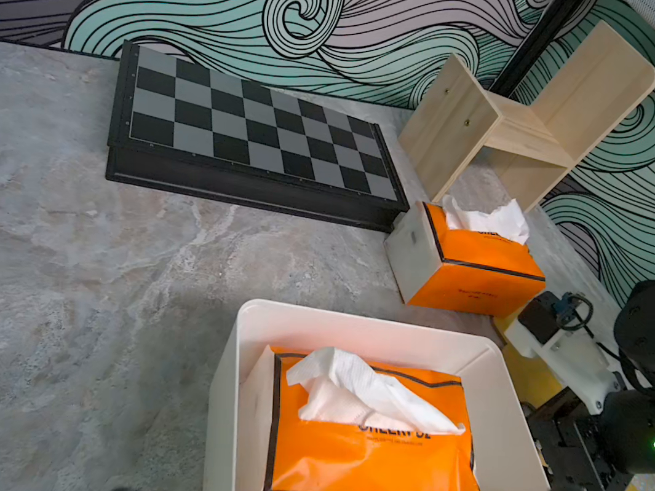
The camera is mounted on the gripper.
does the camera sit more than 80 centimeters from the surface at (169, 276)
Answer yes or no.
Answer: No.
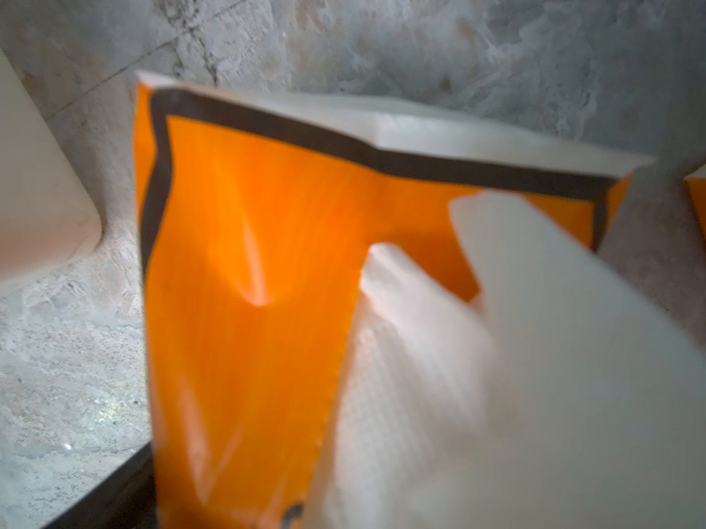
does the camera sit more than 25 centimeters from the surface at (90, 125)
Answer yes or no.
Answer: No.
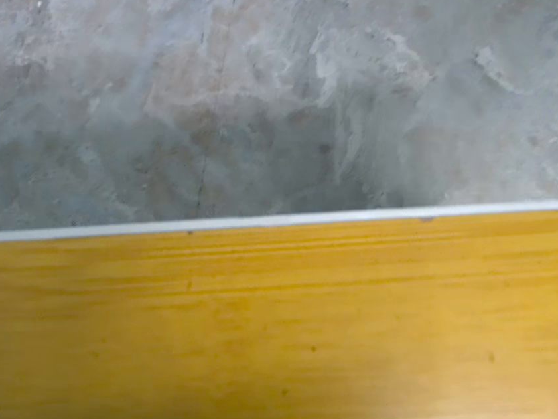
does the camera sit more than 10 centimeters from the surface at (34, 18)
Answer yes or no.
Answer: Yes.
